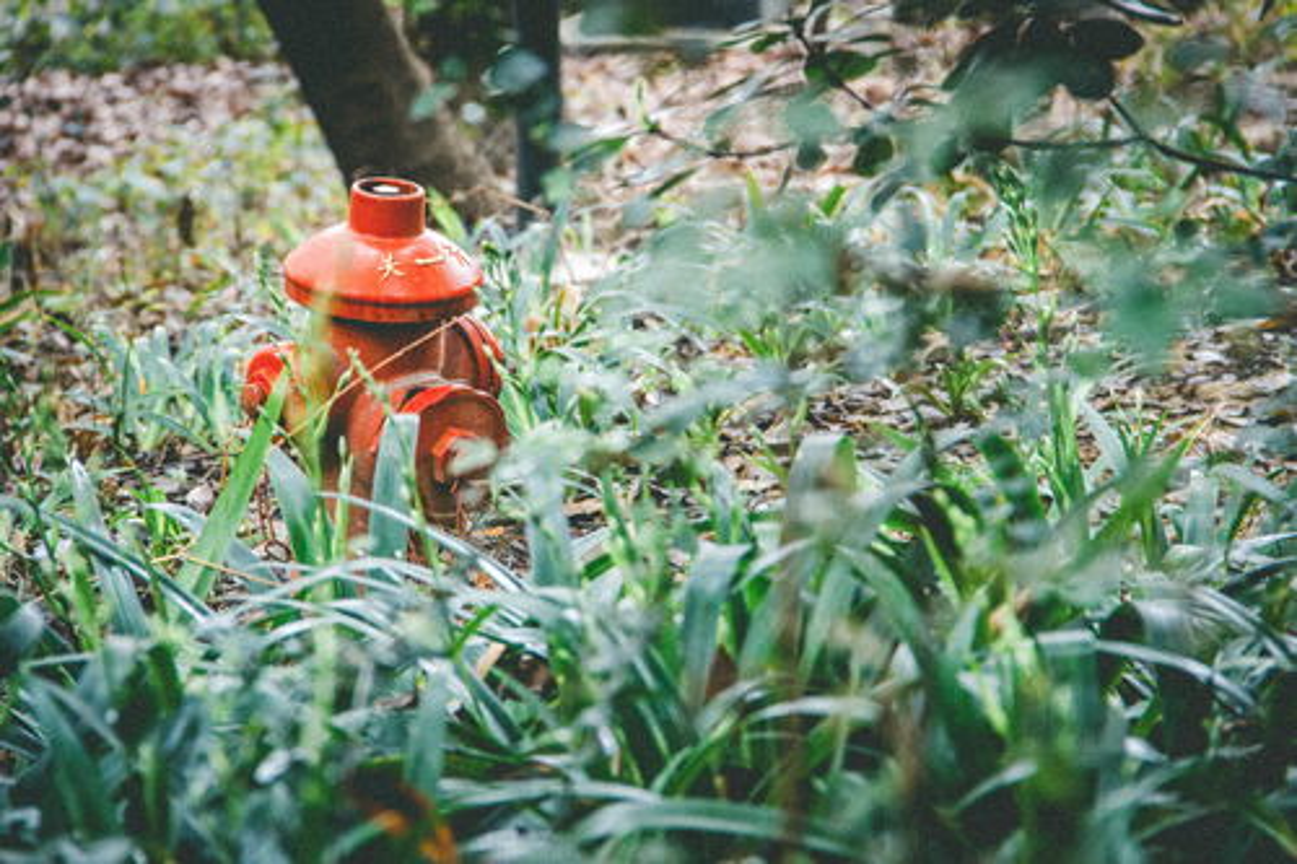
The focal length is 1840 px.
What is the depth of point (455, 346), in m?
3.03
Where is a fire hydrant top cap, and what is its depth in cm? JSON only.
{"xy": [382, 260], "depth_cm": 286.2}
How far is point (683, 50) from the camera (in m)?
2.14
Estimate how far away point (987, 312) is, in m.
2.23
